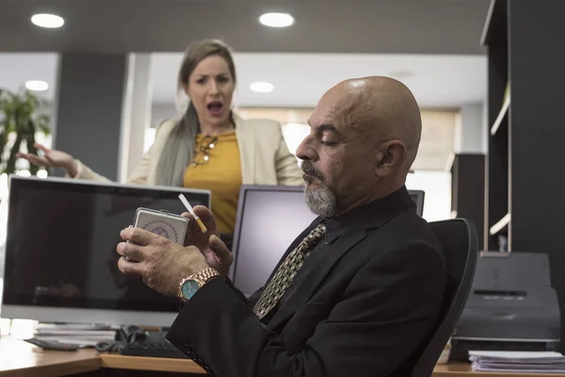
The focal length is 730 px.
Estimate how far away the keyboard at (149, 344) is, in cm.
171.0
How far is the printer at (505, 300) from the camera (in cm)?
189.6
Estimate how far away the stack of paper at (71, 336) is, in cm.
194.0
